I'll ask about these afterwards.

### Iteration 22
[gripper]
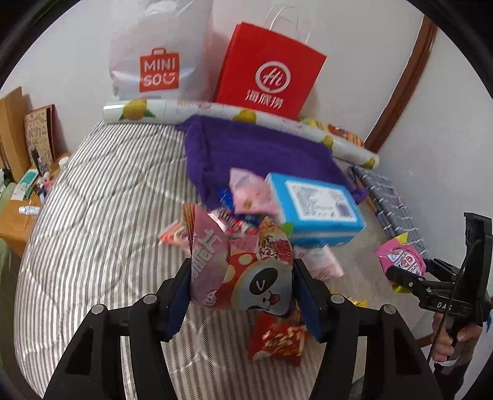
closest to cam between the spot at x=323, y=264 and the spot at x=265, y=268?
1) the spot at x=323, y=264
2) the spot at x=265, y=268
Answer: 2
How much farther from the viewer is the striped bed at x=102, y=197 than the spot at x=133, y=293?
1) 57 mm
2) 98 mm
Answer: 1
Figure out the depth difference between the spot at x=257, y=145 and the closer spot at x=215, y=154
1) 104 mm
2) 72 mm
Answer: 2
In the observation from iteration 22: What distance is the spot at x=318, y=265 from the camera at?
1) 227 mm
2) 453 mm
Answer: 1

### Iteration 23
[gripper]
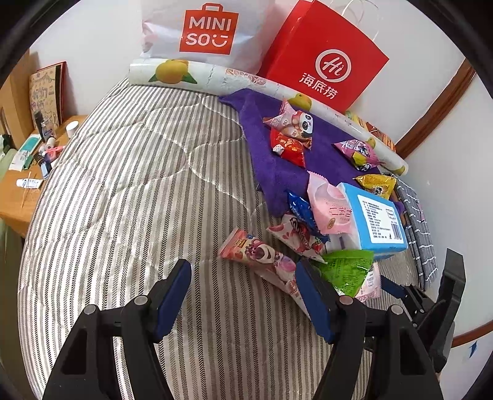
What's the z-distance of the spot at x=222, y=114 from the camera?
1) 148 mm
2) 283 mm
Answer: 2
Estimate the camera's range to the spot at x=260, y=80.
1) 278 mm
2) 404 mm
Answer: 1
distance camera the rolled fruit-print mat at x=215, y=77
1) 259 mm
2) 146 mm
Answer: 1

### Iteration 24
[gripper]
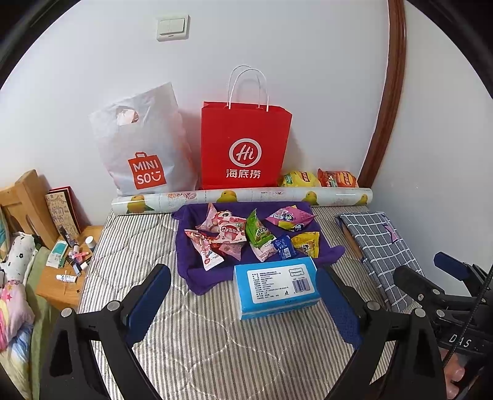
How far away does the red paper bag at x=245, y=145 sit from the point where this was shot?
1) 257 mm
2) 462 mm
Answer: 2
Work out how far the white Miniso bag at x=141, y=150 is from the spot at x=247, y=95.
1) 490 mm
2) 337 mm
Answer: 2
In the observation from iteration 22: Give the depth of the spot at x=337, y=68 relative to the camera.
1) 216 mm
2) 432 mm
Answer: 2
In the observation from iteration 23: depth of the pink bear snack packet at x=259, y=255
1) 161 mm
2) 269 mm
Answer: 1
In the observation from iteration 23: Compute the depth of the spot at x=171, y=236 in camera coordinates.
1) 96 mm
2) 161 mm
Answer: 2
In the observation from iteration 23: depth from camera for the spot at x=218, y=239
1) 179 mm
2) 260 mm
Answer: 1
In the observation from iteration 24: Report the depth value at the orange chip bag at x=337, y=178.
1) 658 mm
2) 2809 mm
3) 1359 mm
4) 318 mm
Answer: 1
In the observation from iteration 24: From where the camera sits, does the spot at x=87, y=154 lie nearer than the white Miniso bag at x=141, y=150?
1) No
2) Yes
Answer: 1
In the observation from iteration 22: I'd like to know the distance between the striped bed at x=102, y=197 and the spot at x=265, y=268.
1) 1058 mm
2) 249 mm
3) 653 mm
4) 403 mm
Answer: 2
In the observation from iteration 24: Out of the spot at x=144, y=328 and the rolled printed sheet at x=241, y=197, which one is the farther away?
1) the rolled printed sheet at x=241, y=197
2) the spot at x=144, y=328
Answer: 1
